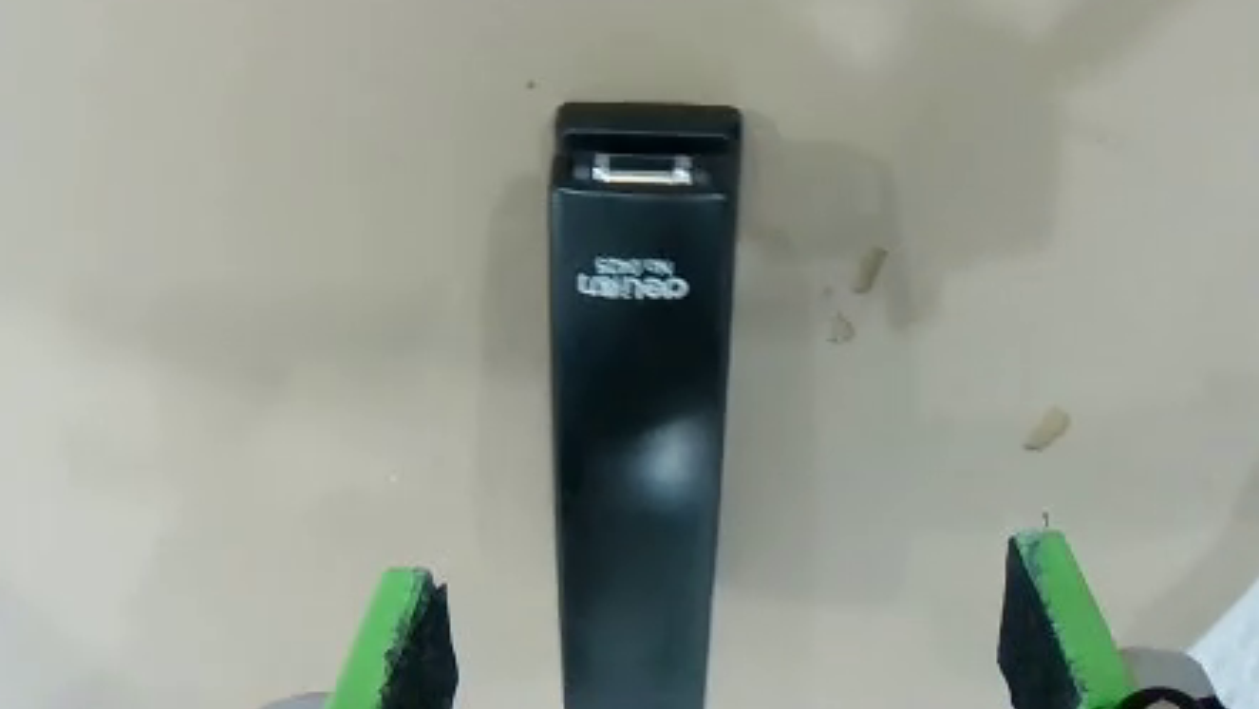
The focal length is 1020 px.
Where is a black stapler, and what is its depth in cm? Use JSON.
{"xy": [648, 431], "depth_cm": 16.3}
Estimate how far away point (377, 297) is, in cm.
20.4
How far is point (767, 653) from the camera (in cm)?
25.7
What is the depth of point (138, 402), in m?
0.222
